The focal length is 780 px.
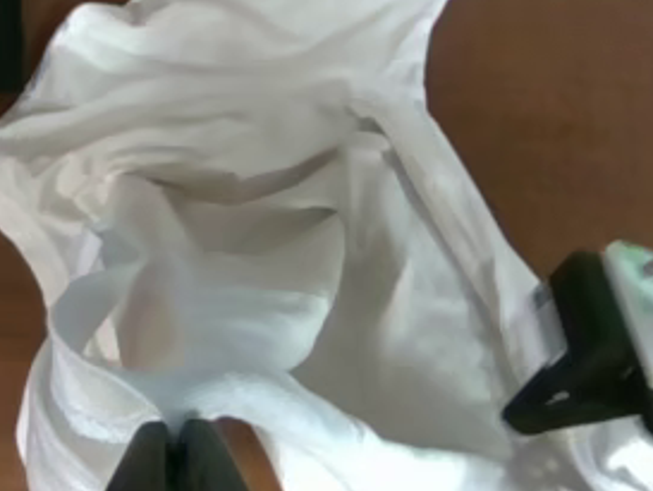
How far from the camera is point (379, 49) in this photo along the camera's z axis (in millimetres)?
487

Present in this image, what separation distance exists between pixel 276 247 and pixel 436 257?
93 millimetres

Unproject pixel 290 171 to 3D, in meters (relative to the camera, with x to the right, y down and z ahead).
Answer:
(-0.022, -0.044, 0.457)

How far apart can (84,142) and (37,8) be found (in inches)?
5.03

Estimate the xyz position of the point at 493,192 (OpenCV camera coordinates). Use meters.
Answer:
(0.099, -0.033, 0.498)

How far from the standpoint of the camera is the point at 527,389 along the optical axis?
35.3 centimetres

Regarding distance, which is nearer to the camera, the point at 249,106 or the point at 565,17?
the point at 249,106

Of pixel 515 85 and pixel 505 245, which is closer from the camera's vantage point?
pixel 505 245

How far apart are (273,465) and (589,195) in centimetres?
25.7

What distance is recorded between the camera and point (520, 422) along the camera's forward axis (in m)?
0.360

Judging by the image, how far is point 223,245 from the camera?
434 mm

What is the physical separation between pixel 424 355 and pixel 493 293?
0.052 meters

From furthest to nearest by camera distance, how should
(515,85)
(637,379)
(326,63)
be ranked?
(515,85)
(326,63)
(637,379)

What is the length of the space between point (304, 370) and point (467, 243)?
0.116 meters

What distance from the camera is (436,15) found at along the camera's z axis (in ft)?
1.654

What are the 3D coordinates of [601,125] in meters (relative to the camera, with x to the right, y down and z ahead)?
(0.171, -0.077, 0.525)

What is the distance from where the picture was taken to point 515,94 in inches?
20.48

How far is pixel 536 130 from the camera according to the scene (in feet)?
1.692

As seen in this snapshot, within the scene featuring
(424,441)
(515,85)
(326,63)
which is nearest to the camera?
(424,441)

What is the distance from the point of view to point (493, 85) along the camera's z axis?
51.9 cm

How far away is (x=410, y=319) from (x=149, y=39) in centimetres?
22.2

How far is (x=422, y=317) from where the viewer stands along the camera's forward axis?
0.456 meters

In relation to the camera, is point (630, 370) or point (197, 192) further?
point (197, 192)
